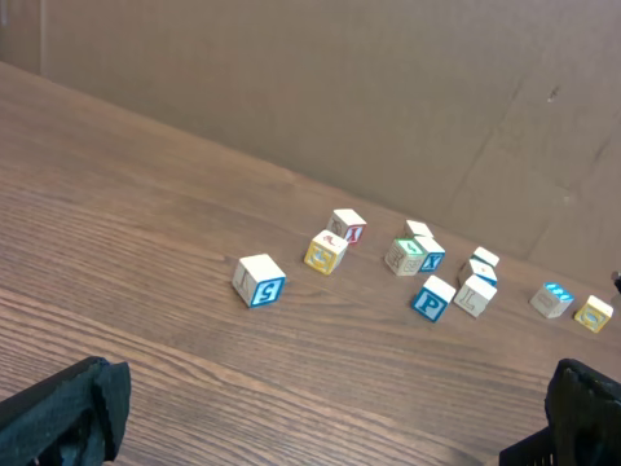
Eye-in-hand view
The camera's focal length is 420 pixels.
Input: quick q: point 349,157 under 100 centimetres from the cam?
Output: yes
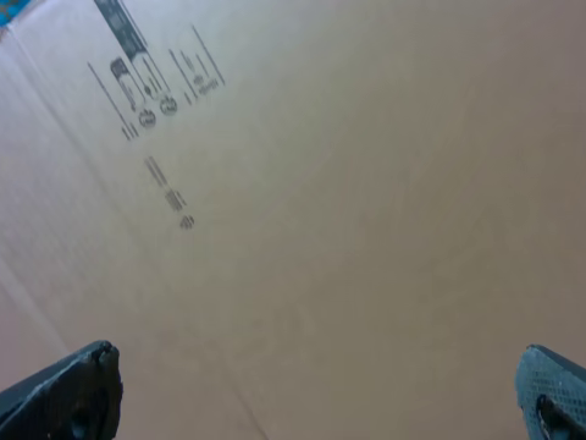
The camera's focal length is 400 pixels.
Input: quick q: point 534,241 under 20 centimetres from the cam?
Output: no
